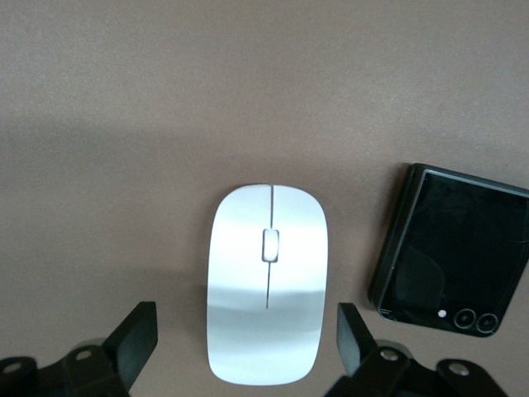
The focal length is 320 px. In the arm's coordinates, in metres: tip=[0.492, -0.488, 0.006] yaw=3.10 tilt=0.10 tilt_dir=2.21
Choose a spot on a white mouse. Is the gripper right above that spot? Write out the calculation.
White mouse: at (265, 281)
Going straight down, the gripper lands at: (247, 323)
Gap right in the image ≈ 0.009 m
Gap up in the image ≈ 0.027 m
Image right, in the arm's axes = (cos(yaw), sin(yaw)) = (cos(3.10), sin(3.10)) = (-0.999, 0.042)
Image up, in the arm's axes = (-sin(yaw), cos(yaw)) = (-0.042, -0.999)
Move = gap right × image right + gap up × image up = 0.009 × (-0.999, 0.042) + 0.027 × (-0.042, -0.999) = (-0.010, -0.027) m
New position = tip + move = (0.492, -0.488) + (-0.010, -0.027) = (0.482, -0.515) m
Length of the move = √((-0.010)² + (-0.027)²) = 0.029 m
Lined up (within 0.02 m)? 0.029 ≥ 0.02, so no
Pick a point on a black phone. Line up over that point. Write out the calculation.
Black phone: at (452, 248)
Going straight down, the gripper lands at: (247, 323)
Gap right in the image ≈ 0.107 m
Gap up in the image ≈ 0.035 m
Image right, in the arm's axes = (cos(yaw), sin(yaw)) = (cos(3.10), sin(3.10)) = (-0.999, 0.042)
Image up, in the arm's axes = (-sin(yaw), cos(yaw)) = (-0.042, -0.999)
Move = gap right × image right + gap up × image up = 0.107 × (-0.999, 0.042) + 0.035 × (-0.042, -0.999) = (-0.108, -0.030) m
New position = tip + move = (0.492, -0.488) + (-0.108, -0.030) = (0.384, -0.518) m
Length of the move = √((-0.108)² + (-0.030)²) = 0.112 m
Lined up before moving (within 0.02 m)? 0.112 ≥ 0.02, so no
